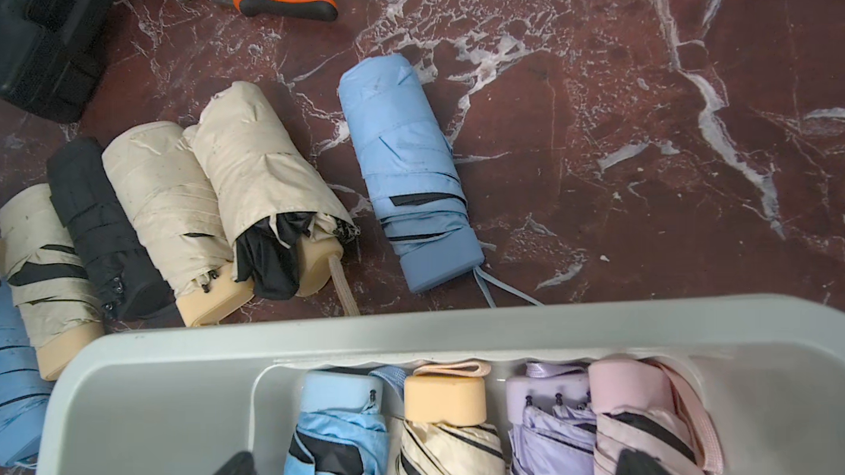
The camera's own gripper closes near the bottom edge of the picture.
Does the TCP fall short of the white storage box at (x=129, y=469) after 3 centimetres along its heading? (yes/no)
yes
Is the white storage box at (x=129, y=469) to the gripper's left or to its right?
left
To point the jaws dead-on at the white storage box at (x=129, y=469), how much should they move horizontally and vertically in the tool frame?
left by 14.3 centimetres, down by 8.1 centimetres
